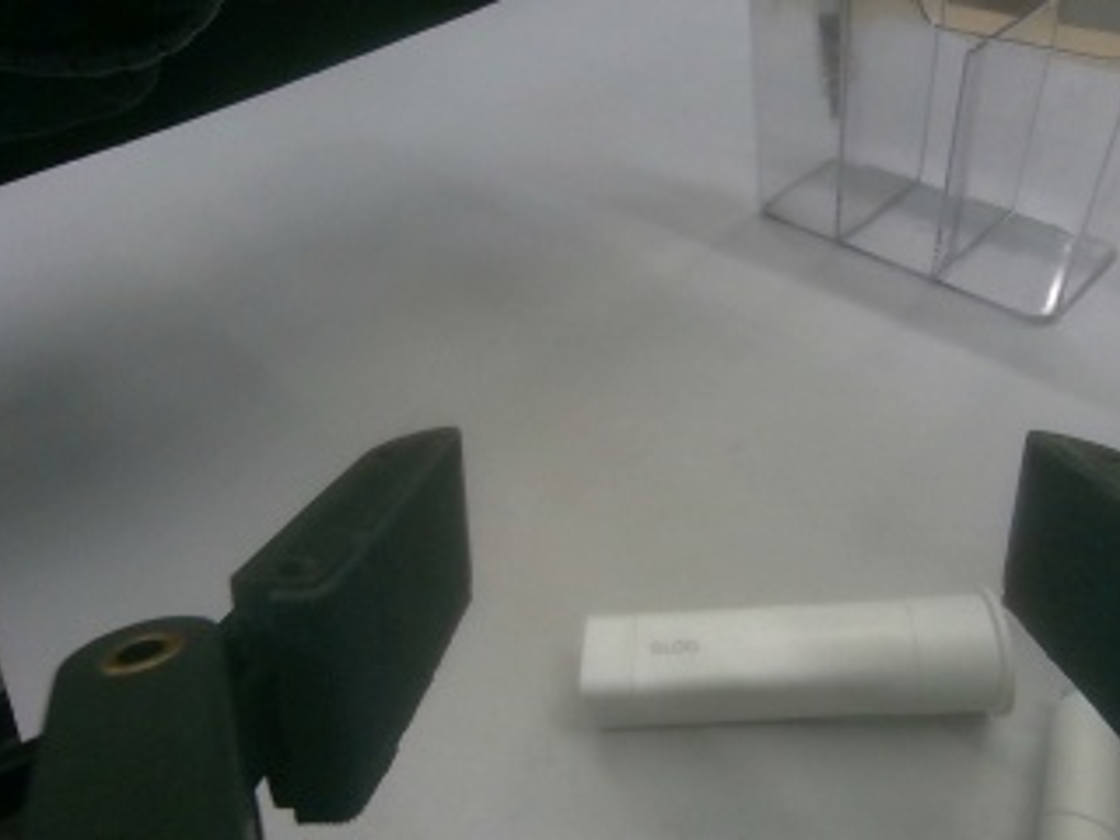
Is the short white square-bodied tube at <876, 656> too wide for the fingers, given they open to 10 mm?
A. Yes B. No
Answer: A
which direction in depth does the organizer at <960, 120> travel to get to the short white square-bodied tube: farther from the camera or closer to it?
A. closer B. farther
Answer: A
With respect to the organizer at <960, 120>, does the short white square-bodied tube appear down or up in the frame?
A. down B. up
Answer: A
